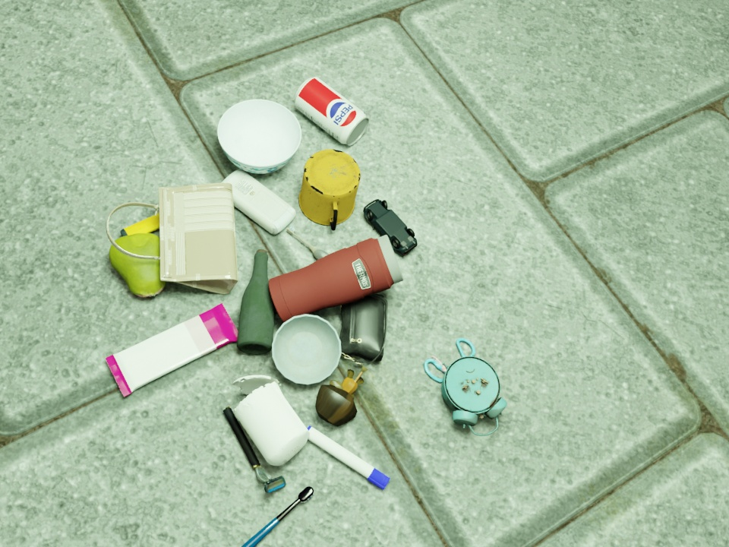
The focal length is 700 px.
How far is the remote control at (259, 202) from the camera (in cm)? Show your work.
Edges: (225, 177), (288, 225)
Physical size across the view ≈ 13.7 cm
Size in pixels = sqrt((288 - 225)^2 + (225 - 177)^2) = 79 px
Distance from the camera = focal length * physical size / size in pixels = 700 * 13.7 / 79 = 121.4 cm
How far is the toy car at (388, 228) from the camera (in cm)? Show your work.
Edges: (368, 203), (411, 250)
Physical size across the view ≈ 11.1 cm
Size in pixels = sqrt((411 - 368)^2 + (250 - 203)^2) = 64 px
Distance from the camera = focal length * physical size / size in pixels = 700 * 11.1 / 64 = 121.4 cm
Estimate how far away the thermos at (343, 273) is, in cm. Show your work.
Edges: (272, 303), (397, 256)
Physical size across the view ≈ 21.0 cm
Size in pixels = sqrt((397 - 272)^2 + (303 - 256)^2) = 134 px
Distance from the camera = focal length * physical size / size in pixels = 700 * 21.0 / 134 = 109.7 cm
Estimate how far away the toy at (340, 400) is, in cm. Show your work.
Edges: (349, 369), (336, 426)
Physical size across the view ≈ 8.8 cm
Size in pixels = sqrt((349 - 336)^2 + (426 - 369)^2) = 58 px
Distance from the camera = focal length * physical size / size in pixels = 700 * 8.8 / 58 = 106.2 cm
